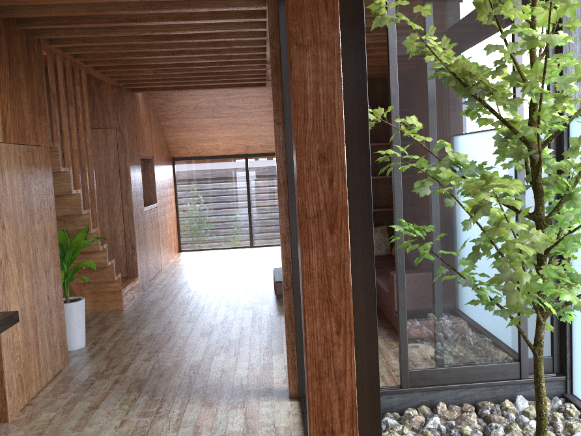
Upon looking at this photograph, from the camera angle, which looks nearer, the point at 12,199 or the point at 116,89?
the point at 12,199

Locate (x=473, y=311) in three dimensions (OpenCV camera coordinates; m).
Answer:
(1.08, 0.55, 3.38)

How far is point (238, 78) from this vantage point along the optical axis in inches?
245

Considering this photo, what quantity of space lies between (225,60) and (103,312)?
2.70m

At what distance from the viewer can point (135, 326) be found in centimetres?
513

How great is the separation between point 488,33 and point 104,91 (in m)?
4.48

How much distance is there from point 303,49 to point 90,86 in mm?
5807

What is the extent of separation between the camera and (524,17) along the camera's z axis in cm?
208

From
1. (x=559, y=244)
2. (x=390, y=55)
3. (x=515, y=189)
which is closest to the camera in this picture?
(x=515, y=189)

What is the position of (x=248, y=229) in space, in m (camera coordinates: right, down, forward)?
(-0.70, 0.19, 9.64)

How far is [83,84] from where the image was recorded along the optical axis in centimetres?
515

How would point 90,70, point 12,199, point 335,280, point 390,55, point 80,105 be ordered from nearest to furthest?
point 335,280 → point 390,55 → point 12,199 → point 80,105 → point 90,70

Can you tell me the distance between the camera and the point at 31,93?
384cm

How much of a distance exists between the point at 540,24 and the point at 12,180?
2973 millimetres

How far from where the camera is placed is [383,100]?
6.96 m

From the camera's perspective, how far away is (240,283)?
6.77 meters

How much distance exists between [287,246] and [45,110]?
2.07 m

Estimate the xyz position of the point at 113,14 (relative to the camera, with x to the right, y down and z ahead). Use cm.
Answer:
(-105, -121, 346)

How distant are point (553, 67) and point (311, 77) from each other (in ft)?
4.26

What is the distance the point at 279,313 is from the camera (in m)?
5.28

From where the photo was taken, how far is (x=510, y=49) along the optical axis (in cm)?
214

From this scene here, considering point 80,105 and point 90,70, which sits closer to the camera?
point 80,105

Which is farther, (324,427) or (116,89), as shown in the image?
(116,89)
